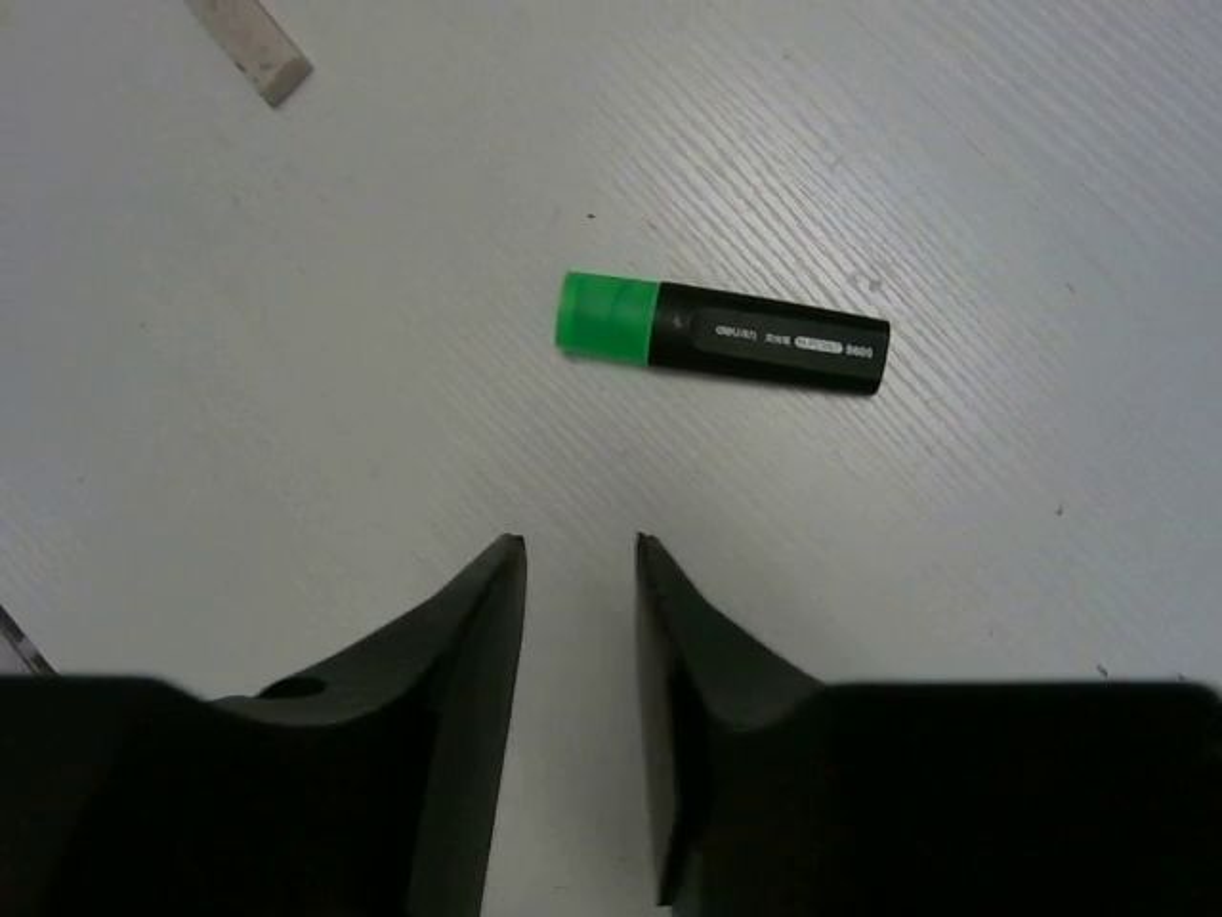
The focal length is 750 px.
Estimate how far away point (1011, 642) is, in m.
0.236
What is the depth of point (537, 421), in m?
0.263
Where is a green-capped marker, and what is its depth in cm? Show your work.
Position in the image: (646, 323)
Edges: (560, 311), (886, 353)
Apparent span = √((886 - 560)² + (353 - 311)²) = 329 px
Actual span ≈ 10.3 cm
Depth = focal length · actual span / apparent span = 750 · 10.3 / 329 = 23.5 cm
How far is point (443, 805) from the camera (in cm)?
7.6
